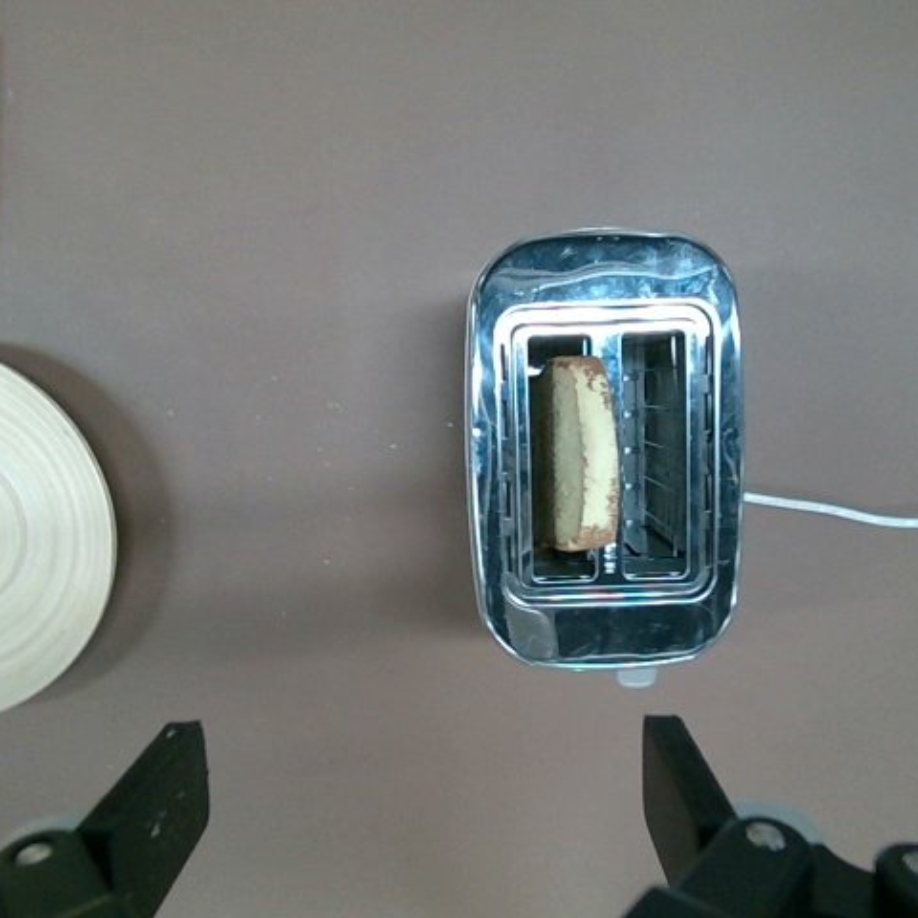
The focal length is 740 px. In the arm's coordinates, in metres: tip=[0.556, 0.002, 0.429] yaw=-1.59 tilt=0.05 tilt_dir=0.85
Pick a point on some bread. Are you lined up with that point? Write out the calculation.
Bread: pixel (574, 438)
Spot straight below the gripper: (467, 527)
Offset right in the image ≈ 0.056 m
Offset up in the image ≈ 0.052 m
Image right, in the arm's axes = (cos(yaw), sin(yaw)) = (cos(-1.59), sin(-1.59)) = (-0.019, -1.000)
Image up, in the arm's axes = (-sin(yaw), cos(yaw)) = (1.000, -0.019)
Move = offset right · image right + offset up · image up = 0.056 · (-0.019, -1.000) + 0.052 · (1.000, -0.019) = (0.051, -0.057) m
New position = tip + move = (0.556, 0.002) + (0.051, -0.057) = (0.607, -0.055) m
Distance to move = √(0.051² + (-0.057)²) = 0.076 m
Lined up (within 0.02 m)? 0.076 ≥ 0.02, so no
